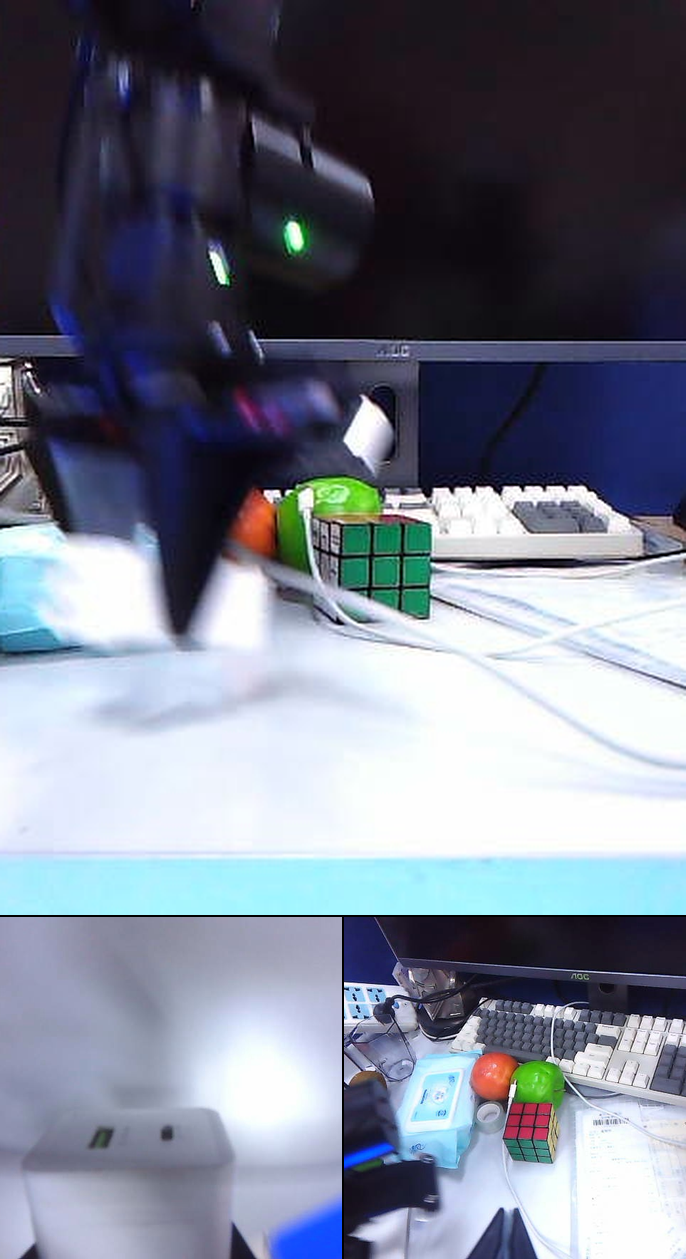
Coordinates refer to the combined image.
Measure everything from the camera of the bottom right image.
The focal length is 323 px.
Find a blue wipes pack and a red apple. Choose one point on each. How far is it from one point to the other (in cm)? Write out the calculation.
Blue wipes pack: pixel (438, 1105), depth ≈ 48.6 cm
Red apple: pixel (495, 1076), depth ≈ 47.5 cm
Gap in the image plane ≈ 9.7 cm
Depth gap = 48.6 - 47.5 = 1.1 cm
Straight-line distance = sqrt(gap in the image plane^2 + depth gap^2) = sqrt(9.7^2 + 1.1^2) = 9.8 cm
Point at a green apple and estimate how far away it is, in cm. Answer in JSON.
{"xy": [538, 1083], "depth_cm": 43.9}
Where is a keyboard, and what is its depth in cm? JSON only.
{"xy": [605, 1048], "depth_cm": 49.7}
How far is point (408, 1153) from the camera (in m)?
0.447
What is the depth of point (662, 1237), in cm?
33.9
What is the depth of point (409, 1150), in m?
0.447
